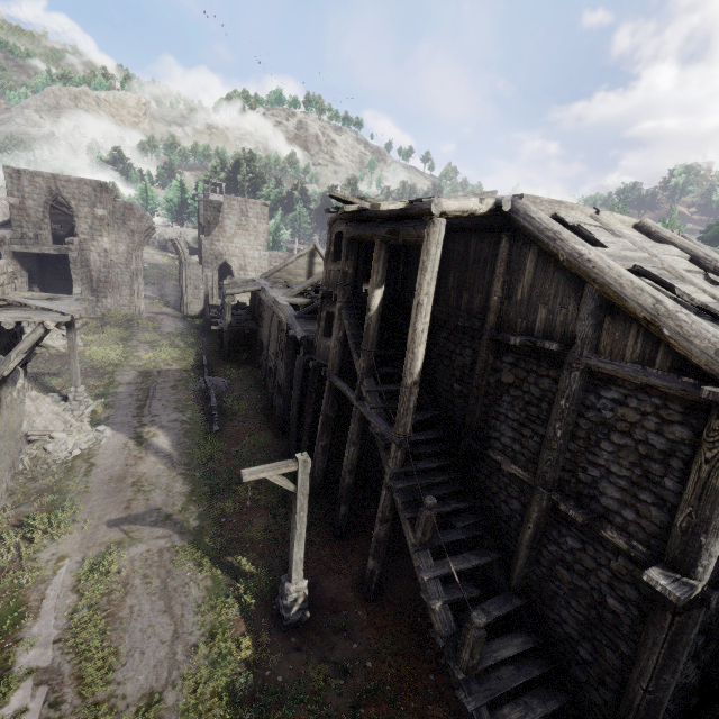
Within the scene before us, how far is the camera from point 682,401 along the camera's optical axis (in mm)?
5656

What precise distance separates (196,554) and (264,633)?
323cm

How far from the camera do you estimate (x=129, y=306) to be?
31938mm

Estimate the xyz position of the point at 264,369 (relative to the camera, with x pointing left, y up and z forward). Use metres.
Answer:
(5.83, -0.59, 22.06)

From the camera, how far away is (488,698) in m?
6.81

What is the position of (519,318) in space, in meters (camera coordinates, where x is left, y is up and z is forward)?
(-3.72, 0.95, 8.36)

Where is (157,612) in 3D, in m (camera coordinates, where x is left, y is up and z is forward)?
(5.15, -6.47, 9.18)

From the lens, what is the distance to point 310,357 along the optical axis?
586 inches

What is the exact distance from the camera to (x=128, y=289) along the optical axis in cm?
3155

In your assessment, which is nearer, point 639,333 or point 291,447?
point 639,333

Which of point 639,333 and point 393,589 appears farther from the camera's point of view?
point 393,589

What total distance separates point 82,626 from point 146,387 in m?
14.0

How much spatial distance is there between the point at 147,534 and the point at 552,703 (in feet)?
37.6

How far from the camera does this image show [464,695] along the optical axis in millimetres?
6801

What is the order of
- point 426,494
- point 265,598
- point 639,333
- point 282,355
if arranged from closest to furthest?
1. point 639,333
2. point 426,494
3. point 265,598
4. point 282,355

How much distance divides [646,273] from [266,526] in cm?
1262

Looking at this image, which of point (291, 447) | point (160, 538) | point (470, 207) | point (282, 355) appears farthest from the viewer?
point (282, 355)

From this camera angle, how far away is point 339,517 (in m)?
12.1

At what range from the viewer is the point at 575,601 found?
7.11 metres

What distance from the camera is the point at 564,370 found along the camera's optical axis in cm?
723

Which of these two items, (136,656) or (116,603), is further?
(116,603)

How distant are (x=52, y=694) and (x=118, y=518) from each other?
16.5 feet

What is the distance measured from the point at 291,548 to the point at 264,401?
12.8 meters
